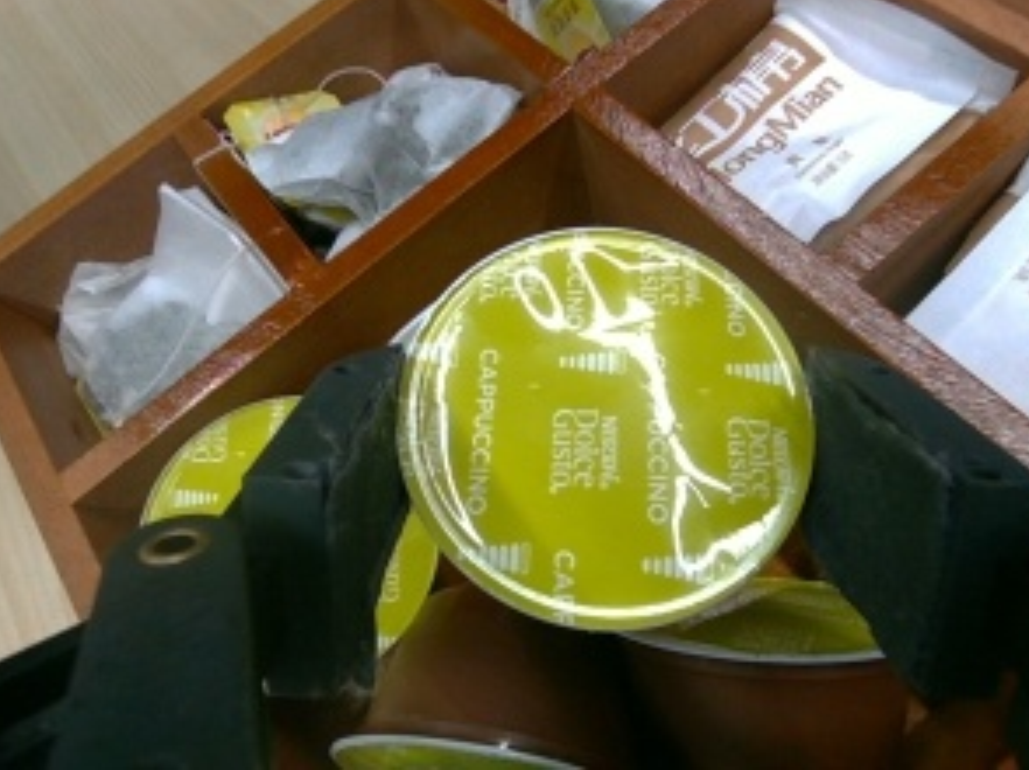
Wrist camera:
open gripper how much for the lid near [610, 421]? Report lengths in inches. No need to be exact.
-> 2in.
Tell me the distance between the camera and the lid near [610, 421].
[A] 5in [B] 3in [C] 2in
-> B
